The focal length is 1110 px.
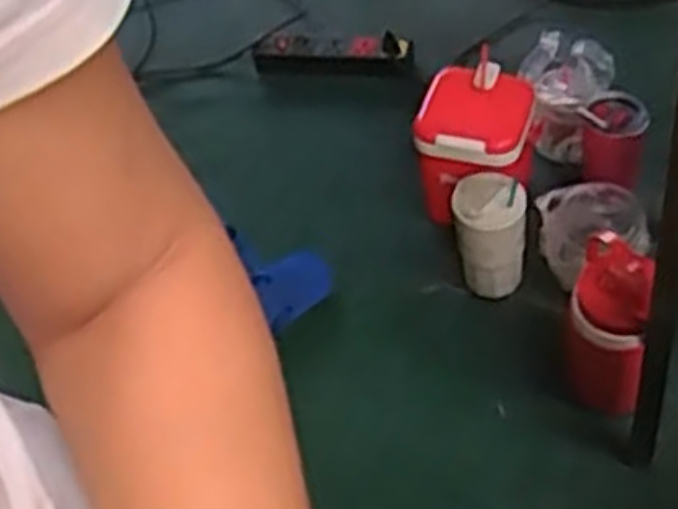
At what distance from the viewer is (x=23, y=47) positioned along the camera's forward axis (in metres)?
0.272

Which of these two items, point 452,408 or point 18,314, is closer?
point 18,314

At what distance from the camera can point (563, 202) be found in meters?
1.504

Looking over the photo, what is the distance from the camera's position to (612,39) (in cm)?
173.1

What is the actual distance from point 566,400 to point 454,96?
0.467 metres

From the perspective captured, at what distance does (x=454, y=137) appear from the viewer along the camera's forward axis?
59.92 inches

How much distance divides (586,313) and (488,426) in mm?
215

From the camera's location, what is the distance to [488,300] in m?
1.527

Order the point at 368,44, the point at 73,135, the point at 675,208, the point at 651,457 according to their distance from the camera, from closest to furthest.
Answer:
the point at 73,135, the point at 675,208, the point at 651,457, the point at 368,44

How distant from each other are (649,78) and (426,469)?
69.0cm

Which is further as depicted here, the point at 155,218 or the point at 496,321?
the point at 496,321

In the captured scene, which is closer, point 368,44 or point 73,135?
point 73,135

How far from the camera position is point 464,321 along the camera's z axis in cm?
153.0

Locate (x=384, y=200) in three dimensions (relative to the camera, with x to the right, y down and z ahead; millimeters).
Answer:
(72, -83, 1720)

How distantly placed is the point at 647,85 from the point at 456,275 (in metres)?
0.423

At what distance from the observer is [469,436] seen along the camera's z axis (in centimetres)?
141.4

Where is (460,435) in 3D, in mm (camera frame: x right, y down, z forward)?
(157, 231, 1418)

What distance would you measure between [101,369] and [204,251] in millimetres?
48

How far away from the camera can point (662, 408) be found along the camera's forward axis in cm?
130.0

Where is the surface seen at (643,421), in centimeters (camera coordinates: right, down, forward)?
(36.1, 20.0, 129.1)

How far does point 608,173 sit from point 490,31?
1.372 feet

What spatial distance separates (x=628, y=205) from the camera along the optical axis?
1.461 metres

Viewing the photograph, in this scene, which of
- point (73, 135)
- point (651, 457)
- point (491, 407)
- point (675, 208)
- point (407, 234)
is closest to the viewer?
point (73, 135)
